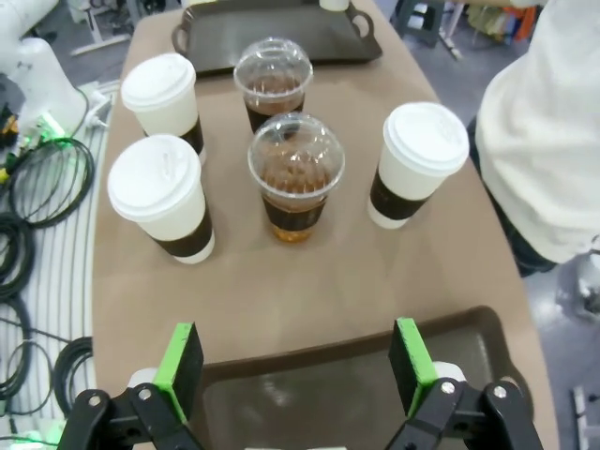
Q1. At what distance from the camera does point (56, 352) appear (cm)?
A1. 47

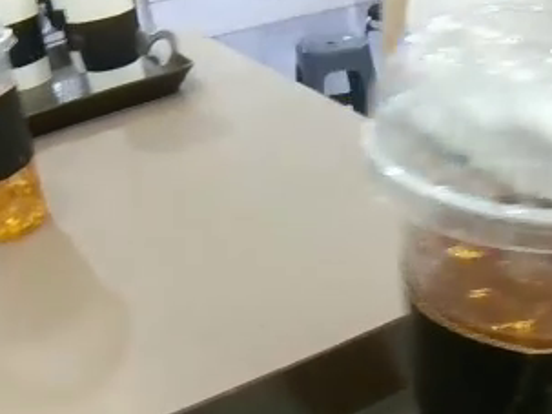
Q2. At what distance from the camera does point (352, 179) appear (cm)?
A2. 48

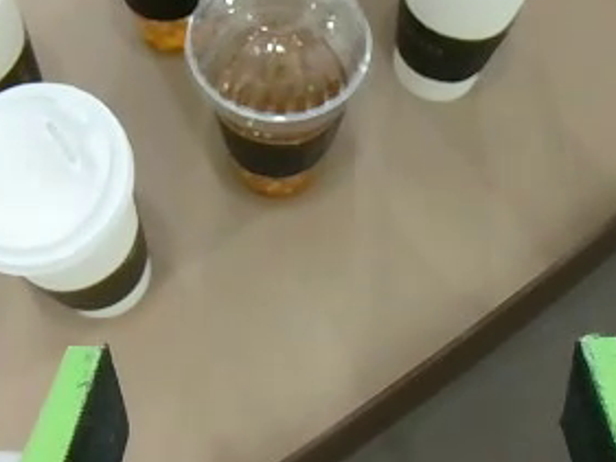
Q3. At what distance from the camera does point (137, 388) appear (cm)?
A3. 47

